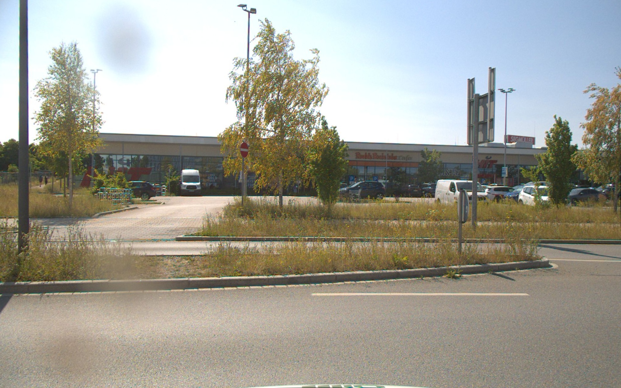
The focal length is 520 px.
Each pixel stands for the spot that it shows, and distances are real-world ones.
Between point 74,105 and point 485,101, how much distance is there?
52.5 feet

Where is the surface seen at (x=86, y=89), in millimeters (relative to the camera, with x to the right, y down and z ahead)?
(-9786, -4109, 22267)

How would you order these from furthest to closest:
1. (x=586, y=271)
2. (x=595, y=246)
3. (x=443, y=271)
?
(x=595, y=246) → (x=586, y=271) → (x=443, y=271)

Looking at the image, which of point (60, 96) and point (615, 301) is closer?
point (615, 301)

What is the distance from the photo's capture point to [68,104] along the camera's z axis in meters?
21.8

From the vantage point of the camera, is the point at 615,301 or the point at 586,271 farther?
the point at 586,271

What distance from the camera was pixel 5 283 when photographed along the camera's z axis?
6763 millimetres

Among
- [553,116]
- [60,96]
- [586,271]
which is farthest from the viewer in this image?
[553,116]

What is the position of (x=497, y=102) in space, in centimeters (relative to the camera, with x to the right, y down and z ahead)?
(533, -246, 1527)

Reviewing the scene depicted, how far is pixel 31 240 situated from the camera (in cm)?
719

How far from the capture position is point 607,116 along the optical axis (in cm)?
2306

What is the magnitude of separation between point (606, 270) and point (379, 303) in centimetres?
509

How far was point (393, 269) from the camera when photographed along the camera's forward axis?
8354mm

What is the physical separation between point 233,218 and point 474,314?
10959 millimetres

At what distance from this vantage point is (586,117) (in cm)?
2308

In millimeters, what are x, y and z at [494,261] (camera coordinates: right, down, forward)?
(3225, 1206, 9406)

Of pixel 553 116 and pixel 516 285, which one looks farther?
pixel 553 116

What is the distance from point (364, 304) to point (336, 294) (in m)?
0.62

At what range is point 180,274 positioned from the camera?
7.88 metres

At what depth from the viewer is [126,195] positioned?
110 ft

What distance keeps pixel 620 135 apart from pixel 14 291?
23323 millimetres

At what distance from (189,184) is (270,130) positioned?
33.3m

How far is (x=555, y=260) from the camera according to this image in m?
10.3
